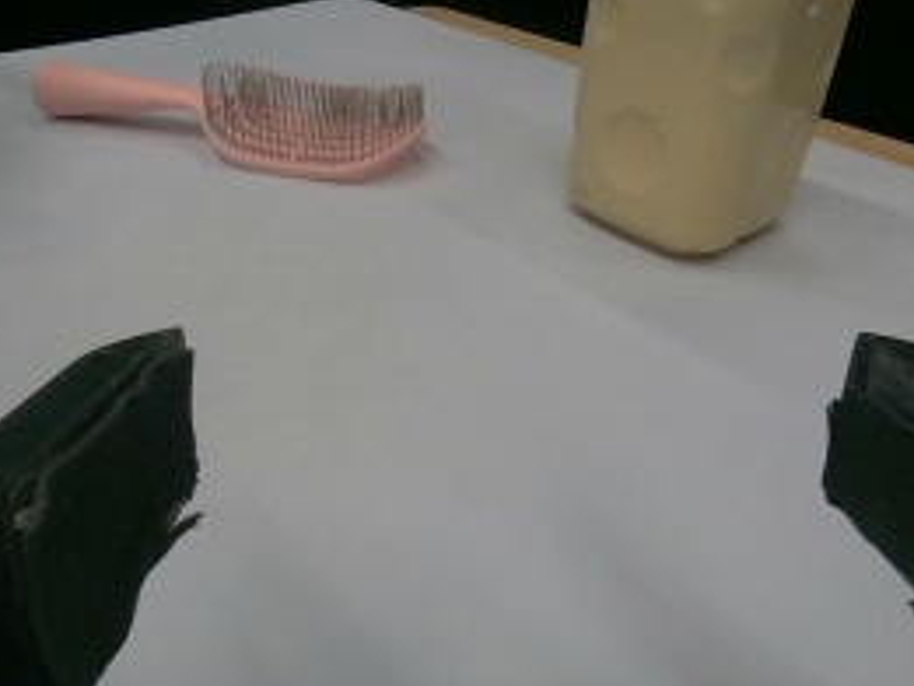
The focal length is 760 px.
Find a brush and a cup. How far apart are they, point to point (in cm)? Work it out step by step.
Brush: pixel (264, 117), depth ~ 39.8 cm
Cup: pixel (705, 82), depth ~ 27.4 cm
Gap across the image ~ 18.8 cm
Depth gap = 39.8 - 27.4 = 12.4 cm
Total distance = sqrt(gap across the image**2 + depth gap**2) = sqrt(18.8**2 + 12.4**2) = 22.5 cm
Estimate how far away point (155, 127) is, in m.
0.431
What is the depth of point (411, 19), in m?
0.637
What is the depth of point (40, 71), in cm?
41.9
